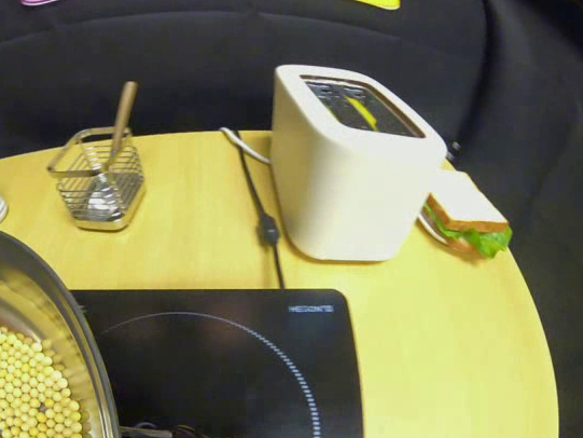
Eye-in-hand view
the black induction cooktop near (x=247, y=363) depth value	223 millimeters
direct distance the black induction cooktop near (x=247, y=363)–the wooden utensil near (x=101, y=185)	258 millimeters
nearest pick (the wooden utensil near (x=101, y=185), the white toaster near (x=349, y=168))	the white toaster
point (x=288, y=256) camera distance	371 millimeters
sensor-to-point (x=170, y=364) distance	212 millimeters
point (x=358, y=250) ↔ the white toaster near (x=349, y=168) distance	113 millimeters
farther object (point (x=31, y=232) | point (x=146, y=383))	point (x=31, y=232)
